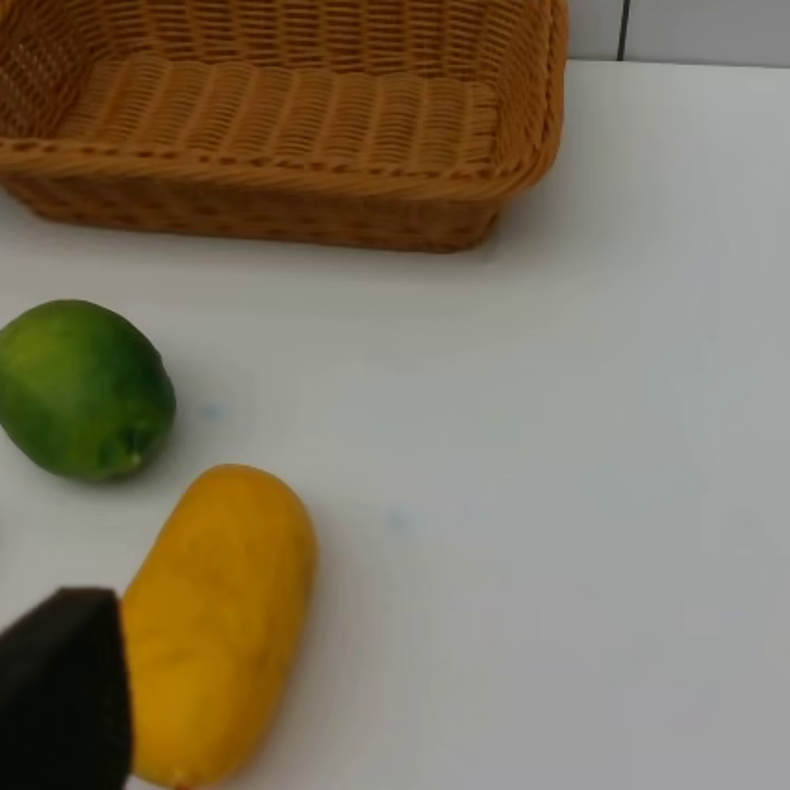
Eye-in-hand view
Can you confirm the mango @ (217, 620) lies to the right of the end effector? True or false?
False.
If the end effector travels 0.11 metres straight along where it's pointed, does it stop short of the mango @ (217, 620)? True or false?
True.
